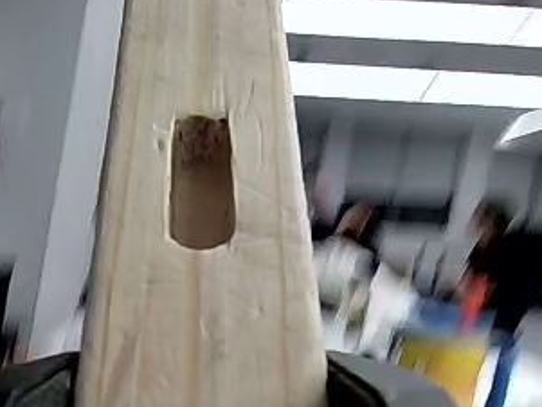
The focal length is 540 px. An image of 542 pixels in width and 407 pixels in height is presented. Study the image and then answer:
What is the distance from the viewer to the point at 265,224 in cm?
10.0

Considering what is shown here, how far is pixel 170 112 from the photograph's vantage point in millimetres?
117

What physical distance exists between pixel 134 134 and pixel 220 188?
0.069ft

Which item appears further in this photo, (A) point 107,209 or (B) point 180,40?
(B) point 180,40

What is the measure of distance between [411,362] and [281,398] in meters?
0.524

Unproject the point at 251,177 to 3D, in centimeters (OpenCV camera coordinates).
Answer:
(-0.4, -0.5, 10.7)

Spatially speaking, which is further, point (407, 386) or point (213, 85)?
point (213, 85)

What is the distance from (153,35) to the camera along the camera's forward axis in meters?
0.133

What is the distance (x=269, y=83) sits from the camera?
124 millimetres

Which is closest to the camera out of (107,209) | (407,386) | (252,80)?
(407,386)

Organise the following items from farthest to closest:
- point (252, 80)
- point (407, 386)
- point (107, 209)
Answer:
point (252, 80) → point (107, 209) → point (407, 386)

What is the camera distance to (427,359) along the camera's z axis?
555mm

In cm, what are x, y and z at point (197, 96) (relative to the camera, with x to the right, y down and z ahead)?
(-1.6, -2.2, 12.0)

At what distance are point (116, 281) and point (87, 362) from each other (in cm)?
1.6

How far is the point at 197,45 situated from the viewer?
0.427 ft

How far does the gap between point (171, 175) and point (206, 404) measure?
0.049 metres

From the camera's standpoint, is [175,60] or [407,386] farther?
[175,60]

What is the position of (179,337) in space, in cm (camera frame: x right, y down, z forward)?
(-1.4, 2.1, 8.3)

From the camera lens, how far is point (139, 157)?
4.27 inches

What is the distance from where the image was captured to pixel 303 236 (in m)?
0.099

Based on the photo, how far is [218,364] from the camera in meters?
0.081

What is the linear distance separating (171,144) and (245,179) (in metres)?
0.017

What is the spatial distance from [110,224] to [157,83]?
0.037m
